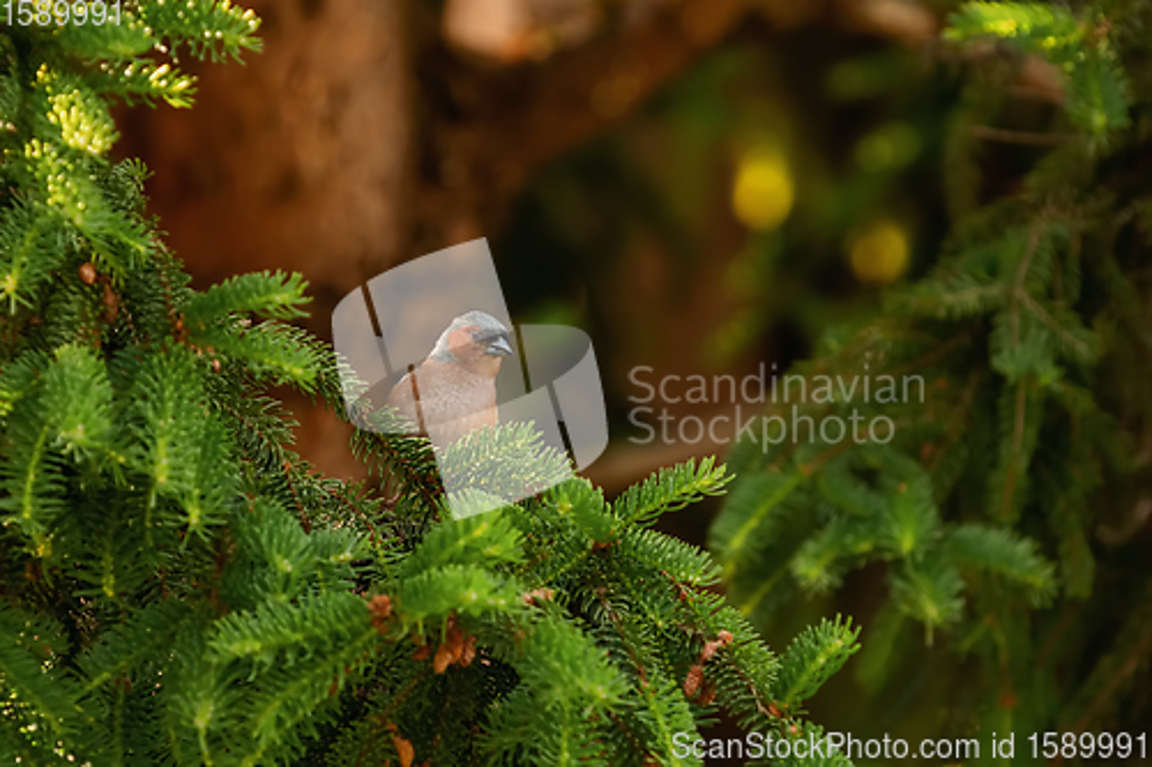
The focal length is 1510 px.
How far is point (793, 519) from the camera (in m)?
1.15
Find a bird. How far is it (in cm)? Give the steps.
Position in the image: (455, 381)
Endpoints: (422, 434), (496, 319)
Span in pixels = √((496 - 422)² + (434 - 319)²) = 137 px
Actual span ≈ 7.0 cm
Distance = focal length · actual span / span in pixels = 1510 · 7.0 / 137 = 77.2 cm
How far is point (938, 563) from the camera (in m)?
1.05
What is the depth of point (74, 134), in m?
0.69
